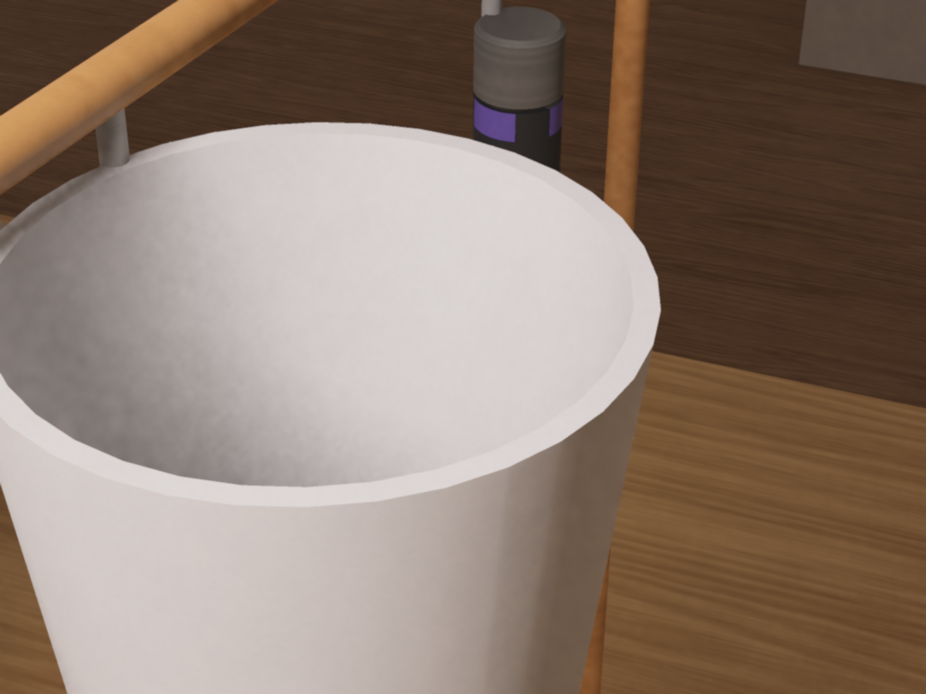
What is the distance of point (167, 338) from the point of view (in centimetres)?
24.1

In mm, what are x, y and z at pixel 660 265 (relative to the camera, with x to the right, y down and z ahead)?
(260, -108, 2408)

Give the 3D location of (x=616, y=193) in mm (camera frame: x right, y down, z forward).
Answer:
(35, -35, 414)

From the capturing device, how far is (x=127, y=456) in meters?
0.241

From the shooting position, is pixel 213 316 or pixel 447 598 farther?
pixel 213 316

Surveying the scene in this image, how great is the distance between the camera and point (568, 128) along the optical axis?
2723 mm

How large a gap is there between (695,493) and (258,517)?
0.741 metres

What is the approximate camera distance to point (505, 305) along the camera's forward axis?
0.779 feet

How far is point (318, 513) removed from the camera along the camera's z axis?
17.4cm

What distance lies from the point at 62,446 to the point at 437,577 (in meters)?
0.040

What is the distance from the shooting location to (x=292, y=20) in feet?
9.941

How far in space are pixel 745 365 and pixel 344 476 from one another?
6.537ft

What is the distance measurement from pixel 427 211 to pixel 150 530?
7.4cm

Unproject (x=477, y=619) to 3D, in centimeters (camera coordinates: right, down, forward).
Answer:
(0.2, 2.9, 19.2)

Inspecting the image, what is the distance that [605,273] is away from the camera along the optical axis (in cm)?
21.7

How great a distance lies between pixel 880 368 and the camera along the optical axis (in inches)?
87.34

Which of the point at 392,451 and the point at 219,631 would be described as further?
the point at 392,451

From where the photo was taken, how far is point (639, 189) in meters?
2.574

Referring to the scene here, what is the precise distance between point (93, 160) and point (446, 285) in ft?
8.069
